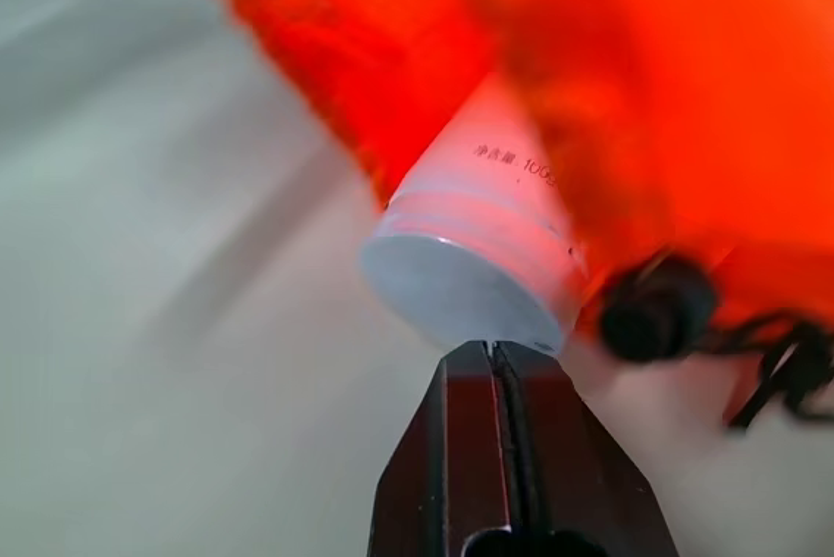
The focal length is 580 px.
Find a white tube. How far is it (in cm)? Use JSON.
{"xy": [485, 228], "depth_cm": 9.8}
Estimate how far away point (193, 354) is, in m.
0.124
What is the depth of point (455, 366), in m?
0.085
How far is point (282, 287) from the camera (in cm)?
13.2
